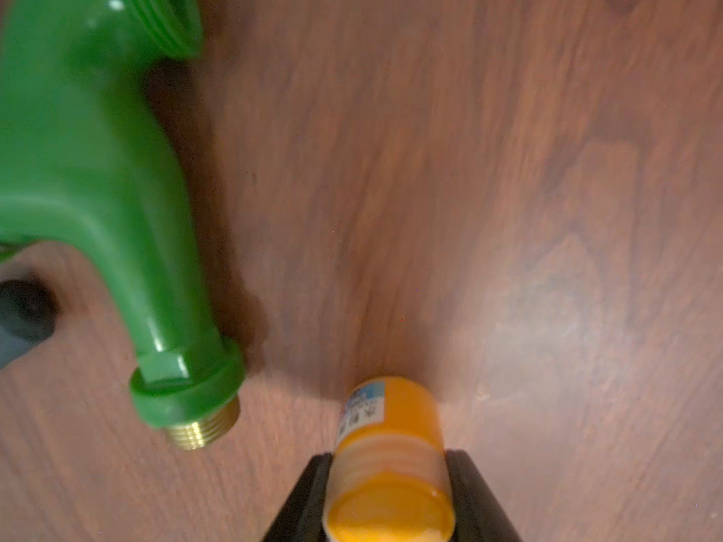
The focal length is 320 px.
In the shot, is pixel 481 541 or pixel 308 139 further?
pixel 308 139

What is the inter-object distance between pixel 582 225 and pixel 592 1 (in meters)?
0.04

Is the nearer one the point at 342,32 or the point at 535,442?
the point at 342,32

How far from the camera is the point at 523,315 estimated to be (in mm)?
92

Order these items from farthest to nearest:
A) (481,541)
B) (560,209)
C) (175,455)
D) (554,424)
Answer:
(175,455) > (554,424) > (560,209) > (481,541)

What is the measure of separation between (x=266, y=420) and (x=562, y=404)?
0.10 m

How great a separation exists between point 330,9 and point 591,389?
0.12 m

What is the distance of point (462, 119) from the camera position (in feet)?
0.24

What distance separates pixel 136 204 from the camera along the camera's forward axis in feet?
0.23

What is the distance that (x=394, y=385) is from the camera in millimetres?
98

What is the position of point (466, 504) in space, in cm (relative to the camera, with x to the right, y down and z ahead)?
(2.3, 4.8, 6.8)

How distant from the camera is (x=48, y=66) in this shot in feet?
0.20

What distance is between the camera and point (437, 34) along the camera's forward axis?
69 millimetres

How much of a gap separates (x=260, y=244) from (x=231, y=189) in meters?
0.01

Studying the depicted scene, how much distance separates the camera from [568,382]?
3.89 inches

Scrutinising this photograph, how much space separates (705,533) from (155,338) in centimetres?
21.4

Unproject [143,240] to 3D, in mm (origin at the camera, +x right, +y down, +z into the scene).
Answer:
(-45, -6, 73)

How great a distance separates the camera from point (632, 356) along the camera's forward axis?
0.304 ft

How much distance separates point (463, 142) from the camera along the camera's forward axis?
76mm

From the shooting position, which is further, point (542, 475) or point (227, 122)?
point (542, 475)

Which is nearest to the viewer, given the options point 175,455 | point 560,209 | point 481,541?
point 481,541

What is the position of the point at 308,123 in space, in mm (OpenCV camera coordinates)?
(-12, -33, 79)

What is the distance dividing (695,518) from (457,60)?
0.18m
